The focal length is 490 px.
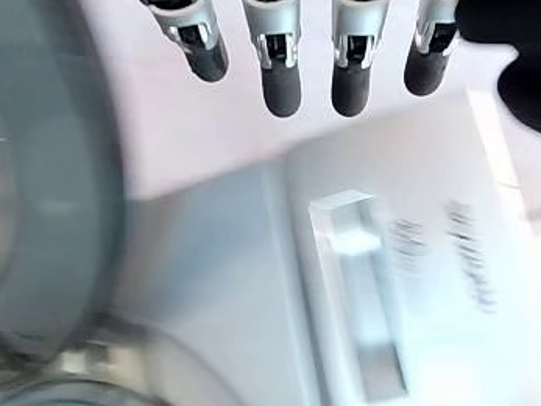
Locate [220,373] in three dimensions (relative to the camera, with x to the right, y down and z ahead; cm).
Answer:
(-3.3, 11.6, 33.4)

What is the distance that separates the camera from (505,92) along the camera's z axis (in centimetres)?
7.3

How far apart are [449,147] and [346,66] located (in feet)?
0.544

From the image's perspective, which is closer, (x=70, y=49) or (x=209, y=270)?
(x=70, y=49)

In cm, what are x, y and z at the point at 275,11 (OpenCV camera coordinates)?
(0.2, -5.9, 15.1)

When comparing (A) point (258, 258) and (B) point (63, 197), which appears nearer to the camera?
(B) point (63, 197)

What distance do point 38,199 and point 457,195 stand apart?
0.800 feet

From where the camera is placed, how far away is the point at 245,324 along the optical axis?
13.15 inches

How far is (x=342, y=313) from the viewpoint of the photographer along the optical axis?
311 millimetres

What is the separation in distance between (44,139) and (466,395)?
0.270 m

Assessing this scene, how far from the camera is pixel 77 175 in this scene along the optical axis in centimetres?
26.3

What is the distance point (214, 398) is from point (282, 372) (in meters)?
0.053

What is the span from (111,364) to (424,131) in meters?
0.280

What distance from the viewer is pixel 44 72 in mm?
239

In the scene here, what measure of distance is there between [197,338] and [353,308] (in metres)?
0.114

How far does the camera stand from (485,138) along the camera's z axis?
0.305m

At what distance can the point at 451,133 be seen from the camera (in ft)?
1.034

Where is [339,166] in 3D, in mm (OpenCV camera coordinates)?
(48, -25, 334)

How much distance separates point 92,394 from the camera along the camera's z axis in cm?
37.3

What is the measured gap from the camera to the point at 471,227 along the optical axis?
0.963 feet

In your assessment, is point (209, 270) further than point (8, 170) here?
Yes
